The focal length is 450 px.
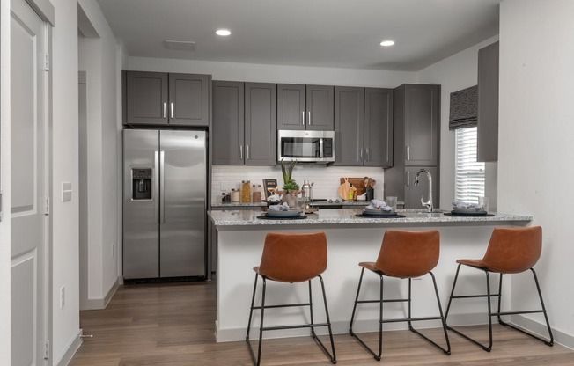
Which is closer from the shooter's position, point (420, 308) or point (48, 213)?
point (48, 213)

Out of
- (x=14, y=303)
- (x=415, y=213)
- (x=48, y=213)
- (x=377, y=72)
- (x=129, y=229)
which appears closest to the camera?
(x=14, y=303)

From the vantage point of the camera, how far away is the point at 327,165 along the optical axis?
618 cm

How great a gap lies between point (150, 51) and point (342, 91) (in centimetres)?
246

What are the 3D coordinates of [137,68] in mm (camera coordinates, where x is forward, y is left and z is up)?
(5719, 1885, 1451)

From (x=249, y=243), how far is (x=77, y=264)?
1.24m

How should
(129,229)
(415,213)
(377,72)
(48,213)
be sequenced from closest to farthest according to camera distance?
(48,213) → (415,213) → (129,229) → (377,72)

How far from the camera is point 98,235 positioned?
420 centimetres

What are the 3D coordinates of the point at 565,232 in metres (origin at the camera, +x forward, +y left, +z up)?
(3.31, -2.04, -0.36)

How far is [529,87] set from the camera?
11.8 ft

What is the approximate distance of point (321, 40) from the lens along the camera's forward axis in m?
4.93

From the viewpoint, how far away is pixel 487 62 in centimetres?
419

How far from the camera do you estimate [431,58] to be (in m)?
5.68

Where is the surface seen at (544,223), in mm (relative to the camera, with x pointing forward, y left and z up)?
(3494, -1987, -309)

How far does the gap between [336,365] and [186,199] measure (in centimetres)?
296

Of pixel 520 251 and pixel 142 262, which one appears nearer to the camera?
pixel 520 251

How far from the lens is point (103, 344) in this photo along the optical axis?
10.8ft

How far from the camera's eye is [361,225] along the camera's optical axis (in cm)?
359

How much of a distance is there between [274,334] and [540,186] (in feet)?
7.70

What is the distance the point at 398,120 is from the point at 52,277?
4.51 meters

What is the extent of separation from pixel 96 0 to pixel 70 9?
825 millimetres

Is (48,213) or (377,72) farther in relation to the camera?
(377,72)

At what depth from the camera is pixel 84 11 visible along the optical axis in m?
3.47
